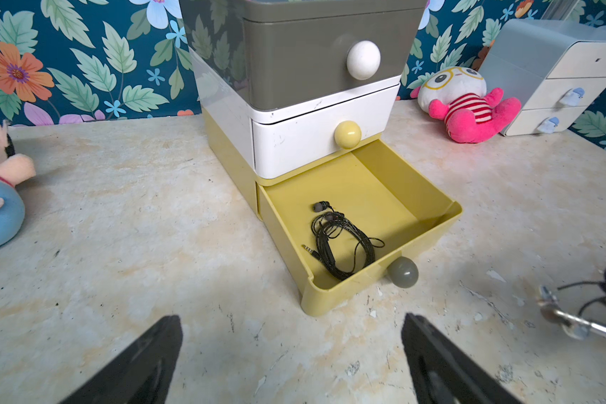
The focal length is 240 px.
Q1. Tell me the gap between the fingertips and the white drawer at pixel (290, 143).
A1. roughly 17.0 cm

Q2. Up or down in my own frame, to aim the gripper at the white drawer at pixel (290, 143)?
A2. up

